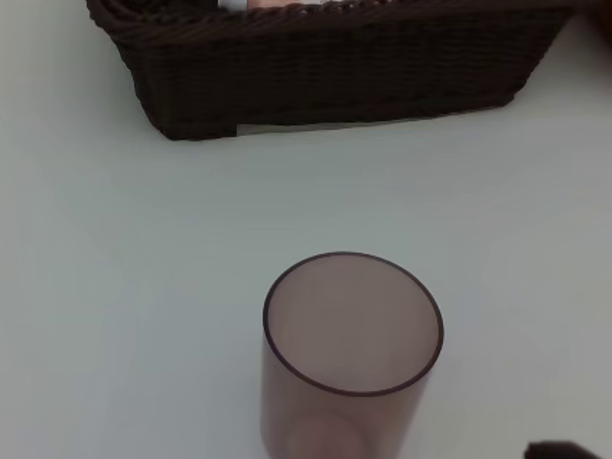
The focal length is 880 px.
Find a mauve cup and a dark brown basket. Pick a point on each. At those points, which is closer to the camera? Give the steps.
Mauve cup: pixel (352, 322), depth ~ 38.2 cm
Dark brown basket: pixel (429, 54), depth ~ 49.5 cm
Compare the depths: 38.2 < 49.5
Closer: mauve cup
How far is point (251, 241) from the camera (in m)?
0.487
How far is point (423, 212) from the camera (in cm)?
50.0
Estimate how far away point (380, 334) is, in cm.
37.8
